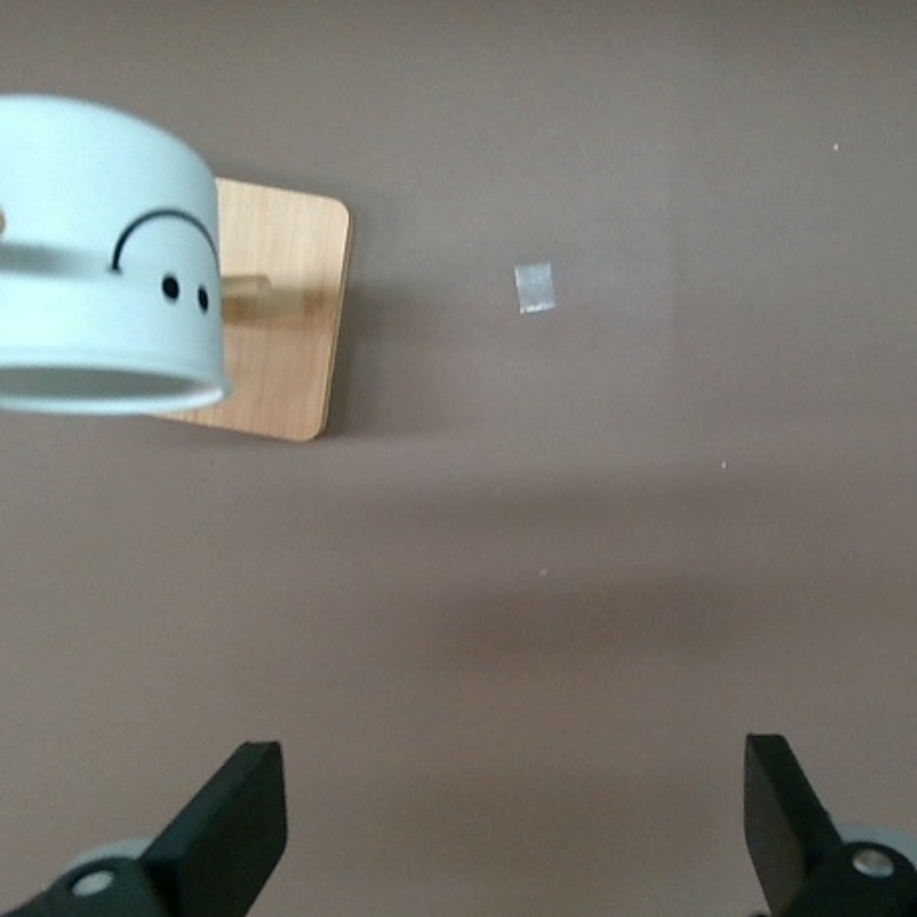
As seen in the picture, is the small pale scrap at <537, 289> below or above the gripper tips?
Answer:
above
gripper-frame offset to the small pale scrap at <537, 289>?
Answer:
left by 12 millimetres; up by 144 millimetres; forward by 372 millimetres
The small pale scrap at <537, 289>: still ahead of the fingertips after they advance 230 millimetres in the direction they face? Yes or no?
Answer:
yes
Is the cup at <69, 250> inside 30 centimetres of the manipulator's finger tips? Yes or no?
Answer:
yes
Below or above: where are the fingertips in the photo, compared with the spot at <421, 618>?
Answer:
below
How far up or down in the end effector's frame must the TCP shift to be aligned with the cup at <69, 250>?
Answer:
up by 120 millimetres
